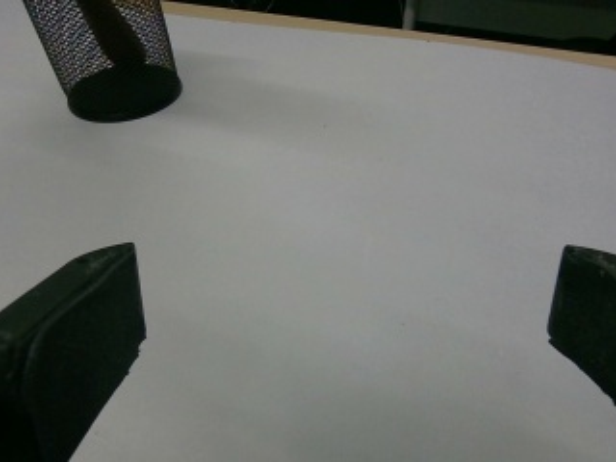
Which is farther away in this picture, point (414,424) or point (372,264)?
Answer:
Point (372,264) is the farther one.
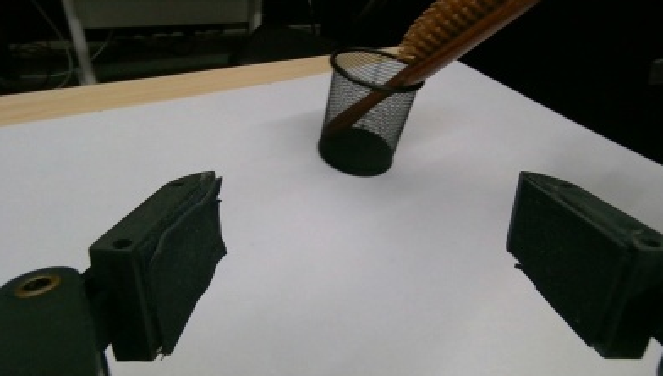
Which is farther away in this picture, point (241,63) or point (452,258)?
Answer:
Point (241,63) is the farther one.
